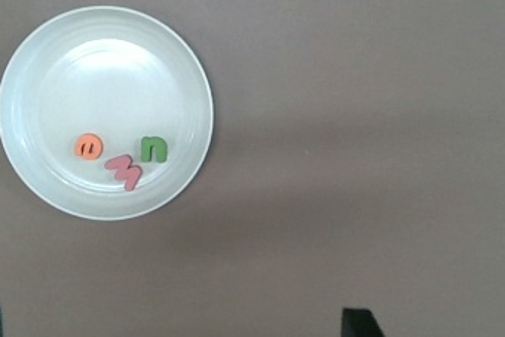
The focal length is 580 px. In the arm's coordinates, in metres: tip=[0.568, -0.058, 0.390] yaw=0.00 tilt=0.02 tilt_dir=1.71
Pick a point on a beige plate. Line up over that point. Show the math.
Beige plate: pixel (79, 70)
Where the gripper would land: (200, 136)
Offset right in the picture ≈ -0.113 m
Offset up in the picture ≈ 0.062 m
Picture right, in the arm's axes = (cos(yaw), sin(yaw)) = (cos(0.00), sin(0.00)) = (1.000, 0.000)
Picture up, in the arm's axes = (-sin(yaw), cos(yaw)) = (0.000, 1.000)
Move = offset right · picture right + offset up · picture up = -0.113 · (1.000, 0.000) + 0.062 · (0.000, 1.000) = (-0.113, 0.062) m
Target = tip + move = (0.568, -0.058) + (-0.113, 0.062) = (0.455, 0.004) m
Distance to move = √((-0.113)² + 0.062²) = 0.129 m
Lined up already (within 0.02 m)? 0.129 ≥ 0.02, so no
